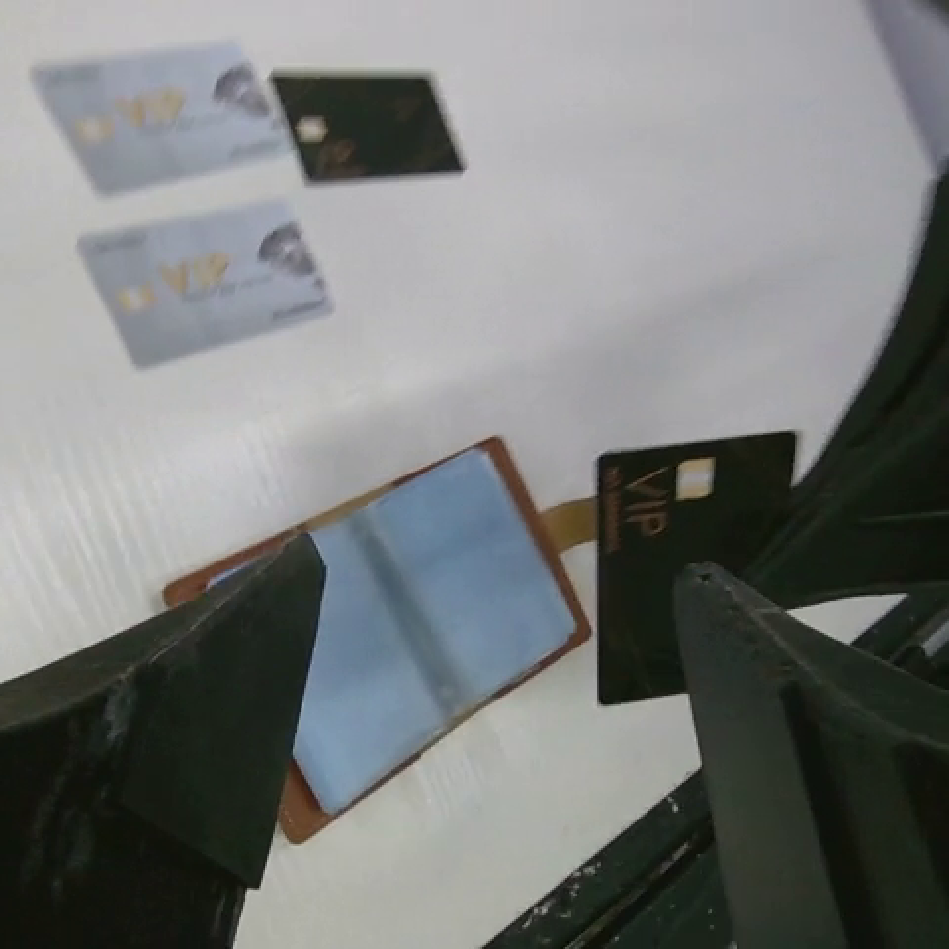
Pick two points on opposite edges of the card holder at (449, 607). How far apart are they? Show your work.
Actual size ~ 10.1 cm
Edge pixels: (353, 499), (464, 717)
Size in pixels = sqrt((464 - 353)**2 + (717 - 499)**2) = 245 px
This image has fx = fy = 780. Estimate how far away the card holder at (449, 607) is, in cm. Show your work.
Depth = focal length * actual size / size in pixels = 780 * 10.1 / 245 = 32.2 cm
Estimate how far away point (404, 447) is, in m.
0.34
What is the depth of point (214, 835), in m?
0.10
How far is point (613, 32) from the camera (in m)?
0.47
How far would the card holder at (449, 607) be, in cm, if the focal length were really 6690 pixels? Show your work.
Depth = focal length * actual size / size in pixels = 6690 * 10.1 / 245 = 275.8 cm
